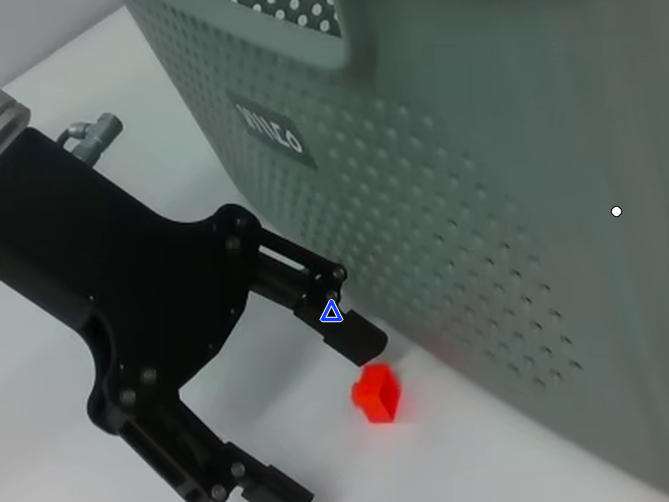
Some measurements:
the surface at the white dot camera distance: 0.222 metres
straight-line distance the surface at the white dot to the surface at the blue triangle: 0.169 metres
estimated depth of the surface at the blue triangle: 0.377 metres
